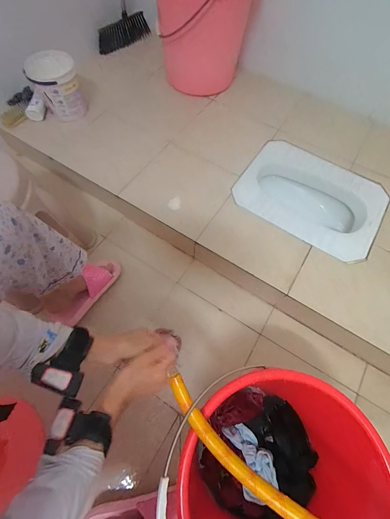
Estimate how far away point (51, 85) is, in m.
0.775
